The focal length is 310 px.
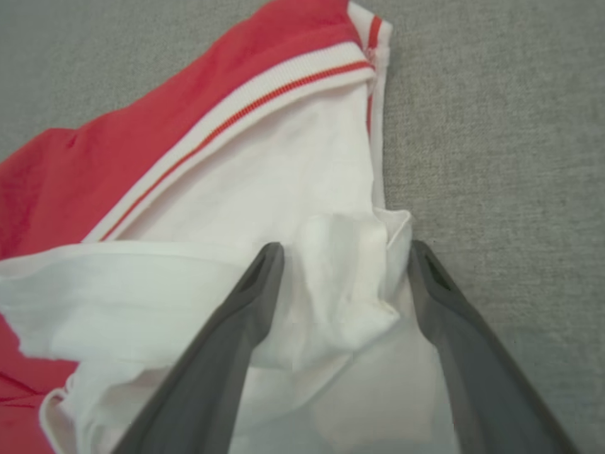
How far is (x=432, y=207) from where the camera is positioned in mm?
99

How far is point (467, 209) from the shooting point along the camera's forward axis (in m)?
0.095

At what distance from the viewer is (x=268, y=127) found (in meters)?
0.109

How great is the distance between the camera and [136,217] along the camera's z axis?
0.378ft

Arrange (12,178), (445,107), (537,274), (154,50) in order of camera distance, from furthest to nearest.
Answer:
(154,50), (12,178), (445,107), (537,274)

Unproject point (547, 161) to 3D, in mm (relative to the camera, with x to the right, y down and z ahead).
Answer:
(77, -21, 89)

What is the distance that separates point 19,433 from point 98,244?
0.101m

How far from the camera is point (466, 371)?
6.2cm

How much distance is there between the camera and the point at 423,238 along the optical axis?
98 millimetres

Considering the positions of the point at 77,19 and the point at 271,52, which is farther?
the point at 77,19

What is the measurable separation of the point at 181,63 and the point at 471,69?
0.135 metres

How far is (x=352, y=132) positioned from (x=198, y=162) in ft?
0.172

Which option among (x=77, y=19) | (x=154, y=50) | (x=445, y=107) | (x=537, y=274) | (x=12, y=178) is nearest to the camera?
(x=537, y=274)

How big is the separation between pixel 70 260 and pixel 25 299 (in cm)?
2.4

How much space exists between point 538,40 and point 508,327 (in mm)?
99

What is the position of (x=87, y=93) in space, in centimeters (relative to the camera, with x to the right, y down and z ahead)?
(-12.1, -7.6, 18.2)

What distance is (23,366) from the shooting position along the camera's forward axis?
0.474ft

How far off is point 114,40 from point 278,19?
13.5cm

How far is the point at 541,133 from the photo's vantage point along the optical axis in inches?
3.61

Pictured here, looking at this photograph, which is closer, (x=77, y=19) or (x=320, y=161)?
(x=320, y=161)

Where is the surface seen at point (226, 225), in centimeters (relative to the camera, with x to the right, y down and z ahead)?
(-2.7, 0.0, 11.6)

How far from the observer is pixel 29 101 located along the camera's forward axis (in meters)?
0.206

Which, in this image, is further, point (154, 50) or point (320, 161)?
point (154, 50)
